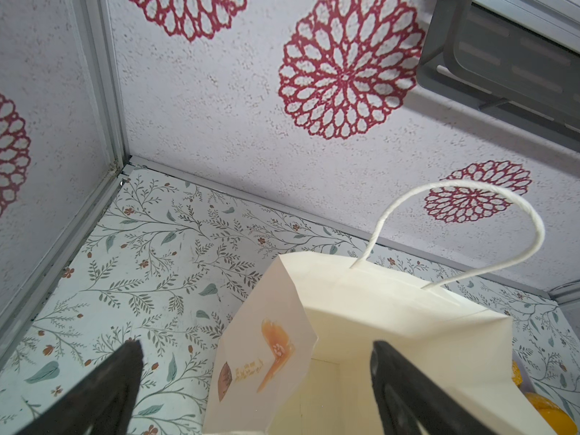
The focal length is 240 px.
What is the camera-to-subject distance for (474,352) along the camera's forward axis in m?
0.23

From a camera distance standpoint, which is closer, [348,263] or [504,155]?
[348,263]

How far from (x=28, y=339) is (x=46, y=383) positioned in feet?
0.20

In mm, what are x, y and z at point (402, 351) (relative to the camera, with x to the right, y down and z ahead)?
(125, 142, 298)

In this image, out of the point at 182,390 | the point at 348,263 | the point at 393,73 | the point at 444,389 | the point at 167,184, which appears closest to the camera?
the point at 348,263

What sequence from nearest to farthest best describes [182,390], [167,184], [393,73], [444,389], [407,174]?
1. [444,389]
2. [182,390]
3. [393,73]
4. [167,184]
5. [407,174]

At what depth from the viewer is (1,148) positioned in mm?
251

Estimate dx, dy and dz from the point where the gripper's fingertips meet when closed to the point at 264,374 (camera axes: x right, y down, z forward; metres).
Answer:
(-0.006, 0.059, 0.088)

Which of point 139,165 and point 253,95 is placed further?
point 139,165

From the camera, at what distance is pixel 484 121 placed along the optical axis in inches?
17.61

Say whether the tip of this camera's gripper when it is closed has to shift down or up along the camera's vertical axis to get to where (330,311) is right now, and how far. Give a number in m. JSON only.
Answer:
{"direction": "down", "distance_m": 0.039}

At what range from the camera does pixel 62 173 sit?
1.189 feet

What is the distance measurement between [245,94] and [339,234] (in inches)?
13.95

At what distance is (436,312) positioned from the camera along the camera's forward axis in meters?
0.24

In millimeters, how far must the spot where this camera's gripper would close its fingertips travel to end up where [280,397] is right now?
70

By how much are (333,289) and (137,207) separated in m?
0.40

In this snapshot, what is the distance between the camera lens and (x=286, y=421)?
34.7 cm

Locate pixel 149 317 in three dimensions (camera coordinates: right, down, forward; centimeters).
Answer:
(-21.4, 14.2, 34.4)

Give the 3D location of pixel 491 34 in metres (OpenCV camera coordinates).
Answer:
(0.229, -0.198, 0.316)

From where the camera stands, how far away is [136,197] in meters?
0.44

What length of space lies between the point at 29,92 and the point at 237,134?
1.006 feet

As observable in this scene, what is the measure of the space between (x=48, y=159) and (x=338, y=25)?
1.533 feet

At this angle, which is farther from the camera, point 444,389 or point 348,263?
point 444,389

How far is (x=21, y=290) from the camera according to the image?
1.073ft

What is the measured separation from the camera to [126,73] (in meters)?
0.39

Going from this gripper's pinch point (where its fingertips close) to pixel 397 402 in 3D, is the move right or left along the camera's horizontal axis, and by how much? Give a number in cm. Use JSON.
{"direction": "right", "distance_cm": 4.9}

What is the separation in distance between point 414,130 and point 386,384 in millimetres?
459
